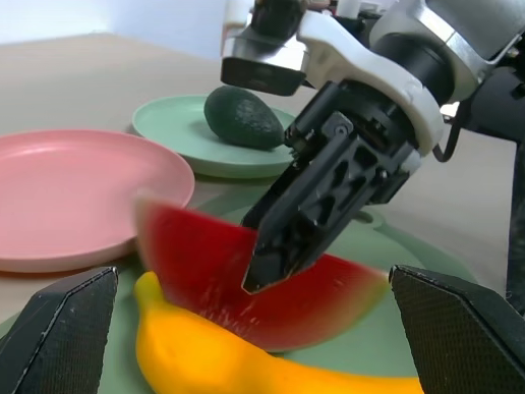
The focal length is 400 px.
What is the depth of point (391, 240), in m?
0.306
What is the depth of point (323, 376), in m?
0.162
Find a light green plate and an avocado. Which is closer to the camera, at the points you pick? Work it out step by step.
Light green plate: pixel (172, 121), depth ≈ 45.1 cm
Avocado: pixel (240, 118), depth ≈ 40.2 cm
Compare the depths: 40.2 < 45.1
Answer: avocado
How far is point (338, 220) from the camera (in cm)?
16.9
